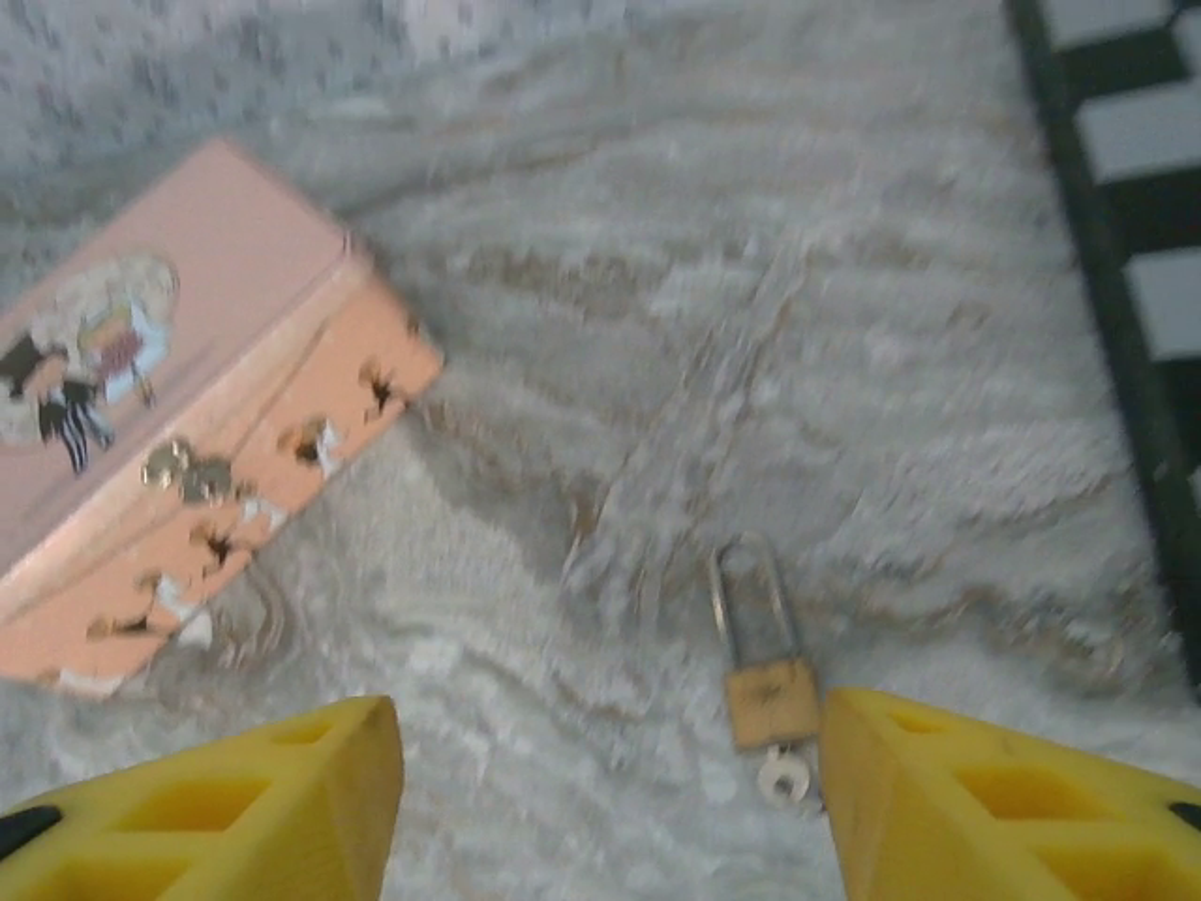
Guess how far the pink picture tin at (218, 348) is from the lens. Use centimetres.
30.8 centimetres
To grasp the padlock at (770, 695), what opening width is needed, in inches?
1.0 inches
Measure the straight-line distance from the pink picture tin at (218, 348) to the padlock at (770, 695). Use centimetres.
25.9 centimetres
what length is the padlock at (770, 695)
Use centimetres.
7.9 centimetres
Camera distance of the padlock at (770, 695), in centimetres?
24.0 centimetres
